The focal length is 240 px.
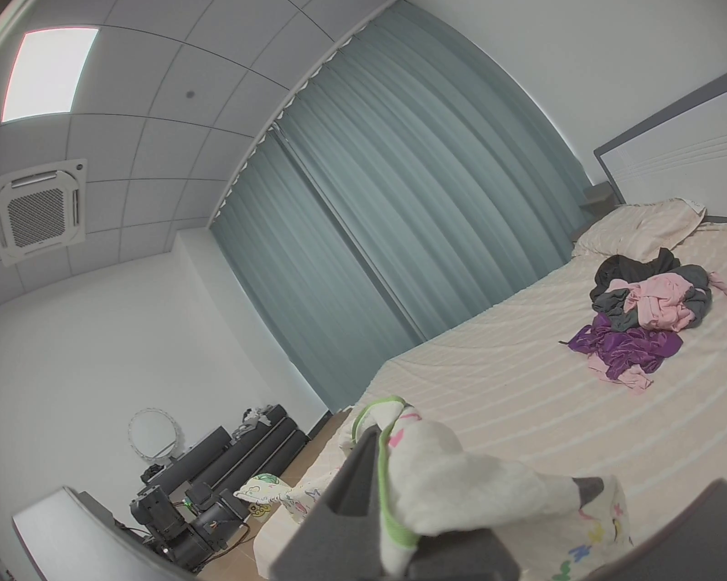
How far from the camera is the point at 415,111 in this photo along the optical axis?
1503mm

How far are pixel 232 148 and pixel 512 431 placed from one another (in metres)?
2.981

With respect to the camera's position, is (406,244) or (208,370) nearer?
(406,244)

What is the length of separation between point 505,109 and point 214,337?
3514 millimetres

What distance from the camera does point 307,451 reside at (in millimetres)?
2107

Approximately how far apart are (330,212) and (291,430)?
2223mm

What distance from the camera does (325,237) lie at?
208.2 cm

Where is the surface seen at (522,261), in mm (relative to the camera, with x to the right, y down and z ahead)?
(1105, -219, 1433)

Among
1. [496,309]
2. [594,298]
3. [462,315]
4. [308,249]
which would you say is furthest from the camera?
[308,249]

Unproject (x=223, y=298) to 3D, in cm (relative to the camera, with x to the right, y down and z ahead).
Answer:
(-163.1, 7.8, 253.5)

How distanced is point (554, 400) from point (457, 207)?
142.2 cm

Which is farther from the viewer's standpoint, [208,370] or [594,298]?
[208,370]

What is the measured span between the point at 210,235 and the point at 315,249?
1.750m

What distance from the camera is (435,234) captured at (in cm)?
166.5

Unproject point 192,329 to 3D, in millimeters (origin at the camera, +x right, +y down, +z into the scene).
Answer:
(-1967, 424, 2367)

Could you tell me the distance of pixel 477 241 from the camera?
1.545 meters

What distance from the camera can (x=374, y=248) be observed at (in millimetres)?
1906

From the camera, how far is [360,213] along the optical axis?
6.192ft

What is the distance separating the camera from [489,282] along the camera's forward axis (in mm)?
1570

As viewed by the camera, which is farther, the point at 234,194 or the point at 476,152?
the point at 234,194

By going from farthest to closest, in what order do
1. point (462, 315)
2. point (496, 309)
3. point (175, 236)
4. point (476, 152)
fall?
point (175, 236)
point (462, 315)
point (476, 152)
point (496, 309)

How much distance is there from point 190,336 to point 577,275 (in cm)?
336.2

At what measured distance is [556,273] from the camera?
3.469 feet
